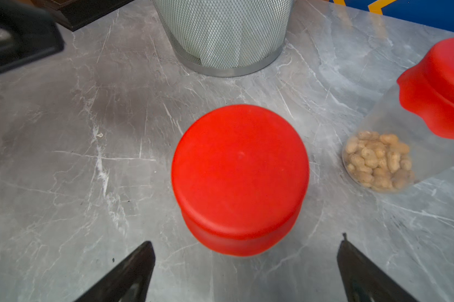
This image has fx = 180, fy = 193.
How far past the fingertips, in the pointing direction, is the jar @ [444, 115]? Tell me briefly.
Still 5.2 cm.

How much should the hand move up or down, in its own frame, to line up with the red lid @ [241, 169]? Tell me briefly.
Moving 4.0 cm up aligns it.

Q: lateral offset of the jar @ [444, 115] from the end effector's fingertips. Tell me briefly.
Just about 12.6 cm right.

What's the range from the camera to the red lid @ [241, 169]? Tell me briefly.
Somewhere near 8.5 cm.

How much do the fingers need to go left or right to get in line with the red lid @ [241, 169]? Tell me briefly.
It comes to 0.3 cm left.

